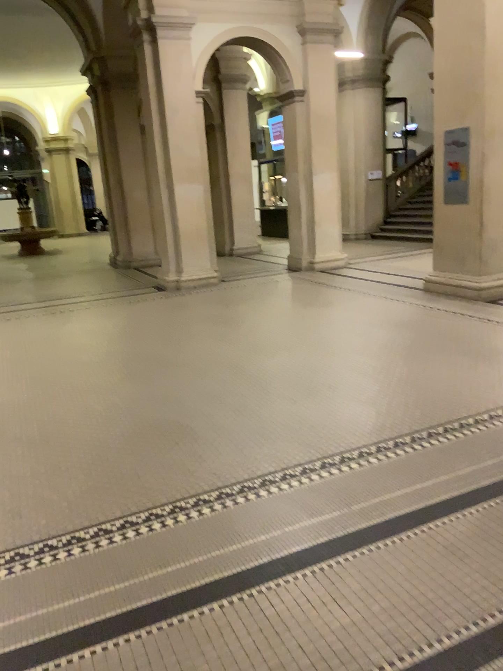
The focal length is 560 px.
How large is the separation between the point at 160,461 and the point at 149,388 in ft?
4.35

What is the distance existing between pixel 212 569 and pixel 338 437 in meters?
1.37

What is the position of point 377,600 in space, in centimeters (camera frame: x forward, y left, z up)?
(208, -48, -102)

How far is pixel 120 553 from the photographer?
2469 mm

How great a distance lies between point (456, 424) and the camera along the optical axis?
3488 mm

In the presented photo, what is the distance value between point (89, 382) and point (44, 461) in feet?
4.70

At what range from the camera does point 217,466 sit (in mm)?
3207

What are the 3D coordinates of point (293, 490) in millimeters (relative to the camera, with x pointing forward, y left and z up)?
(2889, -224, -842)

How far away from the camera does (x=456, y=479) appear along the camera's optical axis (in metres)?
2.86

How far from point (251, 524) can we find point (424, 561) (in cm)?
78

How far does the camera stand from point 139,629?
79.8 inches

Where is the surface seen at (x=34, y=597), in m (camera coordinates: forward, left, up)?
(2.22, 0.86, -1.08)

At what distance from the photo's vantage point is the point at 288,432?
11.8 feet

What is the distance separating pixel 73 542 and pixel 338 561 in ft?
3.97

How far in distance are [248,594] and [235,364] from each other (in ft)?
9.59

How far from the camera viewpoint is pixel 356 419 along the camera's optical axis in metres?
3.69

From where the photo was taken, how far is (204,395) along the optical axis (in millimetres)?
4316

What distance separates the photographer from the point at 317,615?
2029 mm
